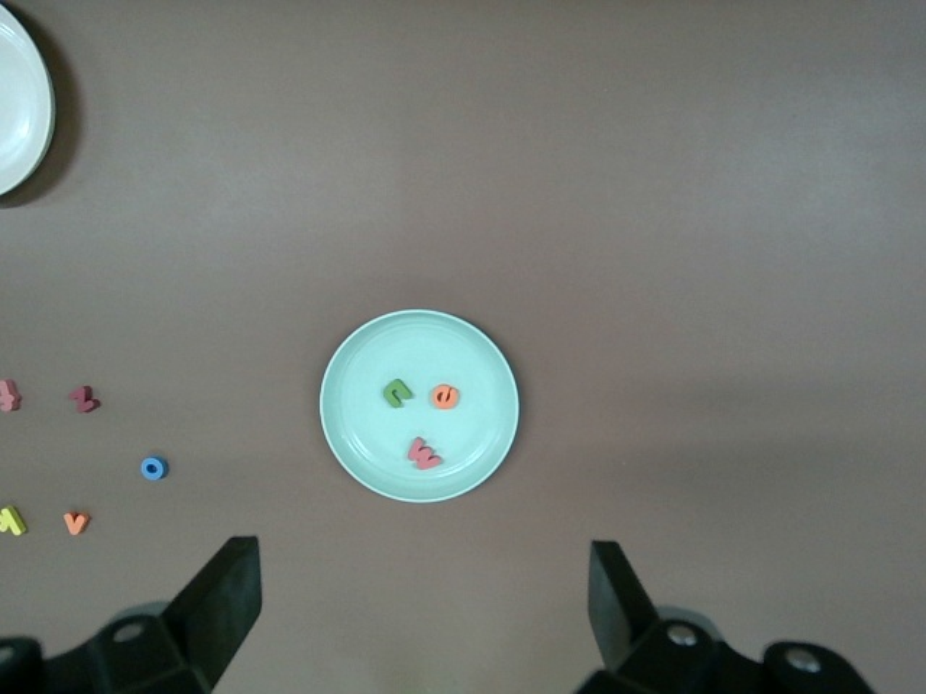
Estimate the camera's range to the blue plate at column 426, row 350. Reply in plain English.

The blue plate at column 426, row 350 has a depth from the camera of 57.0 cm.

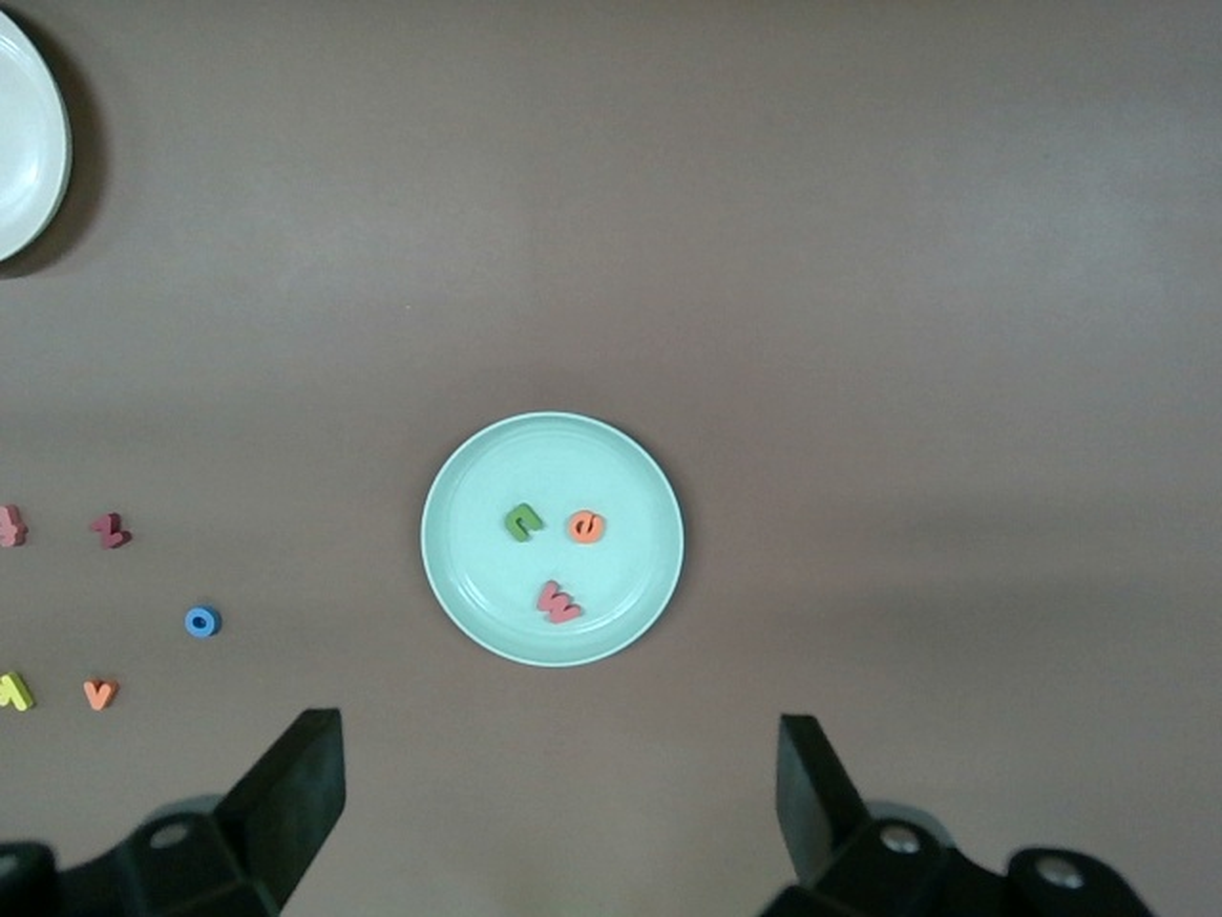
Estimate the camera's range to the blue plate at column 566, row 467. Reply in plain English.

The blue plate at column 566, row 467 has a depth from the camera of 57.0 cm.

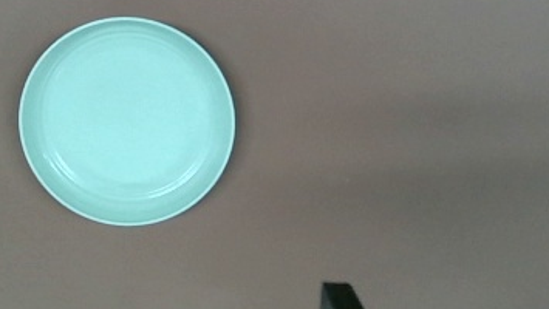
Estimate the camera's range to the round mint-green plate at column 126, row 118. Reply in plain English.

The round mint-green plate at column 126, row 118 has a depth from the camera of 57.2 cm.

